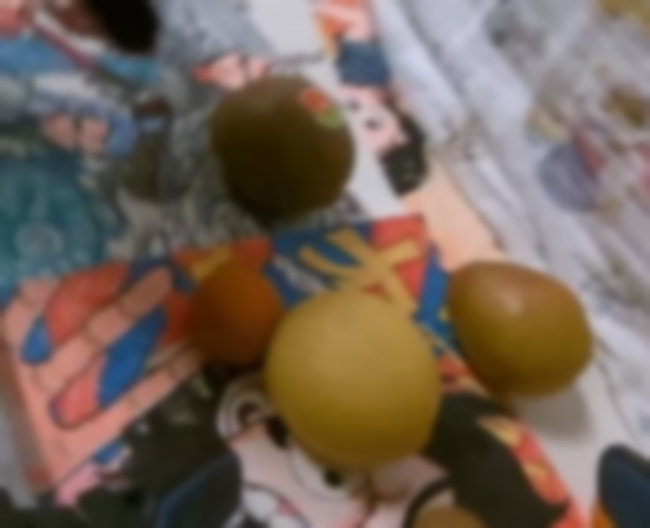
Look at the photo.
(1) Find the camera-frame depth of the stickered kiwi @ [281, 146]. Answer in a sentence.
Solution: From the viewpoint of this photo, the stickered kiwi @ [281, 146] is 24.0 cm away.
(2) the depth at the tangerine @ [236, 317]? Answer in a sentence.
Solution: The image puts the tangerine @ [236, 317] at a depth of 20.0 cm.
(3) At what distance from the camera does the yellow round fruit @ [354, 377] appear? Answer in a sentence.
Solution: The yellow round fruit @ [354, 377] lies at roughly 18.0 cm from the camera.
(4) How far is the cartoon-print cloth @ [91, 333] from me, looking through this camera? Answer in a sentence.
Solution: Relative to the camera, the cartoon-print cloth @ [91, 333] sits at a depth of 19.5 cm.
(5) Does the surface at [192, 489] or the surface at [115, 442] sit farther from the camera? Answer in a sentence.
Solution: Measured from the camera, the farther of the surface at [192, 489] and the surface at [115, 442] is the surface at [115, 442].
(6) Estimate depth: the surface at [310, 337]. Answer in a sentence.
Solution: In camera coordinates, the surface at [310, 337] has a depth of 18.9 cm.
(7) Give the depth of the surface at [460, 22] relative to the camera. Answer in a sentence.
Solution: The surface at [460, 22] lies at roughly 33.8 cm from the camera.
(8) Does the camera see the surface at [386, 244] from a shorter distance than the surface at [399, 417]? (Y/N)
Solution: N.
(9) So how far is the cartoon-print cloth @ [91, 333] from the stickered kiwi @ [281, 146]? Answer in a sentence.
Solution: The distance of the cartoon-print cloth @ [91, 333] from the stickered kiwi @ [281, 146] is about 10.3 cm.
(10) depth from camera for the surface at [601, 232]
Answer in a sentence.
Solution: In camera coordinates, the surface at [601, 232] has a depth of 29.9 cm.
